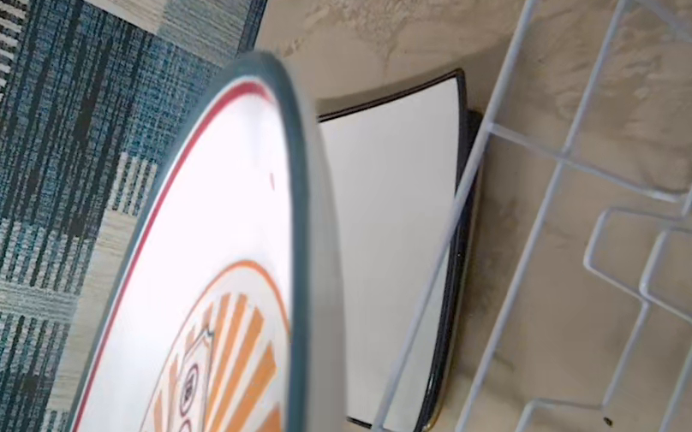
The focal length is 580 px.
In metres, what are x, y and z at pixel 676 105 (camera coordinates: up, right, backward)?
(0.054, 0.169, -0.328)

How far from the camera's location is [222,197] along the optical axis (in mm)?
145

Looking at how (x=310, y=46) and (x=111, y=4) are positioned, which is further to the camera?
(x=111, y=4)

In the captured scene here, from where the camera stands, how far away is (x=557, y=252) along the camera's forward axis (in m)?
0.356

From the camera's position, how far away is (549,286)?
35.4 cm

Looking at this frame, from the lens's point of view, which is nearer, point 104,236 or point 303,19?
point 303,19

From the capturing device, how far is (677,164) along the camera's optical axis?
0.320 m

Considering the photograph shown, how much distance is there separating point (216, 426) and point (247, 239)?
3.7cm

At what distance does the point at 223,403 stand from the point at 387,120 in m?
0.333

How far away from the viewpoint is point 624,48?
356mm

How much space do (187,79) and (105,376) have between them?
0.594 meters

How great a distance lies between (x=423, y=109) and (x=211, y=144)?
264 mm

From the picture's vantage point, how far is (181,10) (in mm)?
716

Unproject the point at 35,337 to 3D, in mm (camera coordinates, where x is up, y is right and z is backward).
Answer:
(-140, -384, -665)

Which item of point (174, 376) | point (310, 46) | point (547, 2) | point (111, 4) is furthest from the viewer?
point (111, 4)

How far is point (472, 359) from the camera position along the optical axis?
14.83 inches

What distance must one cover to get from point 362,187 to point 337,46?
0.639 ft

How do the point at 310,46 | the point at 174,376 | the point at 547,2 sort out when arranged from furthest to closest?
the point at 310,46
the point at 547,2
the point at 174,376

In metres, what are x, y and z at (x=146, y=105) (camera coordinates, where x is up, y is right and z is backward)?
(0.130, -0.255, -0.707)

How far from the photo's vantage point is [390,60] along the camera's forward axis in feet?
1.669

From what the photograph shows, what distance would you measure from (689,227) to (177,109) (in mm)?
591

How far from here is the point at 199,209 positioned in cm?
16.0

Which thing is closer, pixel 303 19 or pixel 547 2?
pixel 547 2
